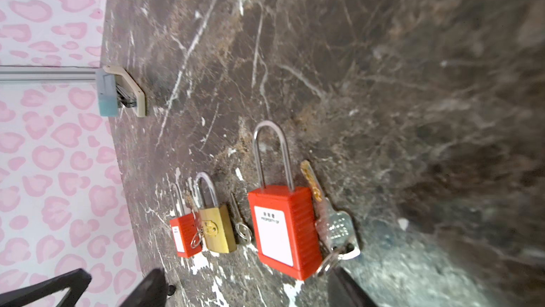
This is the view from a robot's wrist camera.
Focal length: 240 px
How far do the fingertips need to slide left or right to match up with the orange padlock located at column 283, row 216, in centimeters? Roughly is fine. 2 cm right, approximately.
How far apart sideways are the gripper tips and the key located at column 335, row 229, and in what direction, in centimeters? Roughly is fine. I'd say 5 cm right.
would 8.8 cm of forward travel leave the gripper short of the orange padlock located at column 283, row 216 no
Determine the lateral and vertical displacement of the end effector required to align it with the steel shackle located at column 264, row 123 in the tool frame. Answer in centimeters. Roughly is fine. It's 1 cm right and 3 cm up in the gripper's frame.
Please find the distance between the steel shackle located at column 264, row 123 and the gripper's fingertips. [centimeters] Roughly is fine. approx 8 cm
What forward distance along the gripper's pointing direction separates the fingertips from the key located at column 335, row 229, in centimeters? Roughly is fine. About 3 cm along the axis.
